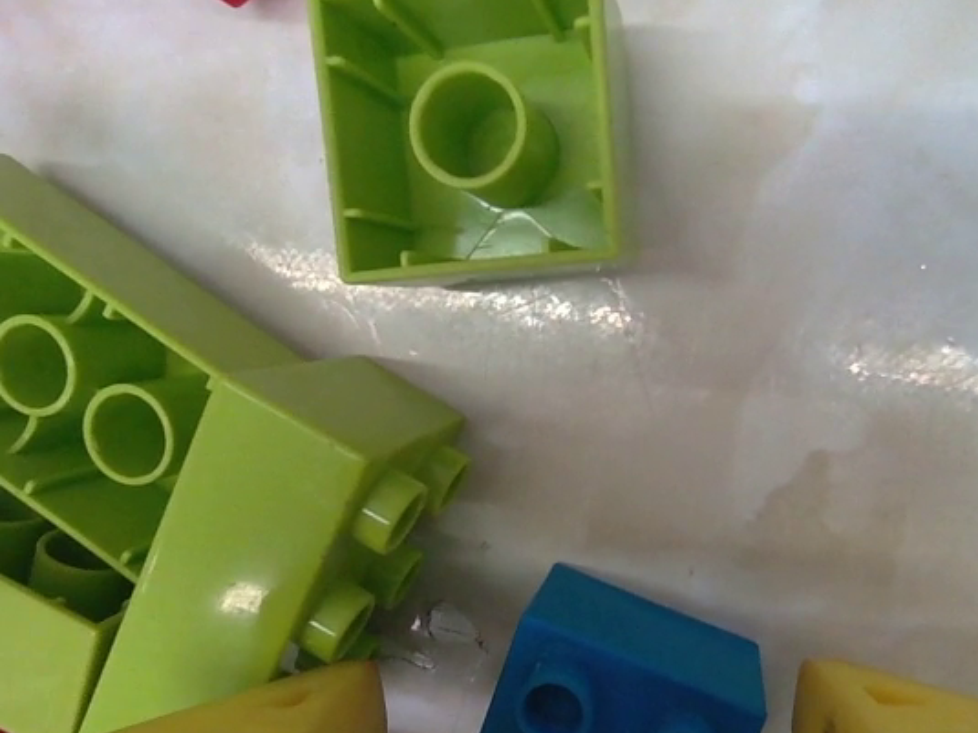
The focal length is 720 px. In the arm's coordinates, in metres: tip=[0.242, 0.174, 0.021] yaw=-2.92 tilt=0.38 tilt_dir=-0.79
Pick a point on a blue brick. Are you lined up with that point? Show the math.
Blue brick: at (627, 713)
Going straight down, the gripper lands at: (590, 696)
Error right in the image ≈ 0.006 m
Error up in the image ≈ 0.002 m
Image right, in the arm's axes = (cos(yaw), sin(yaw)) = (cos(-2.92), sin(-2.92)) = (-0.976, -0.220)
Image up, in the arm's axes = (-sin(yaw), cos(yaw)) = (0.220, -0.976)
Move = error right × image right + error up × image up = 0.006 × (-0.976, -0.220) + 0.002 × (0.220, -0.976) = (-0.005, -0.003) m
Goal = tip + move = (0.242, 0.174) + (-0.005, -0.003) = (0.237, 0.171) m
Length of the move = √((-0.005)² + (-0.003)²) = 0.006 m
Lined up (within 0.02 m)? 0.006 < 0.02, so yes
